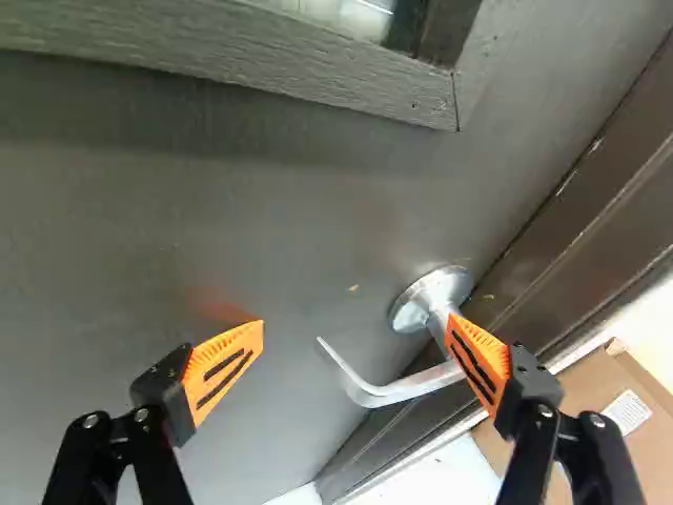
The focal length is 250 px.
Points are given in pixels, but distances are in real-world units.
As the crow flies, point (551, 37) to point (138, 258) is 22.2 centimeters.
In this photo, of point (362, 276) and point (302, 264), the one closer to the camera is point (302, 264).
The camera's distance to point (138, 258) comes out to 11.4 centimeters.
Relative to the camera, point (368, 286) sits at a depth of 19.6 centimeters.
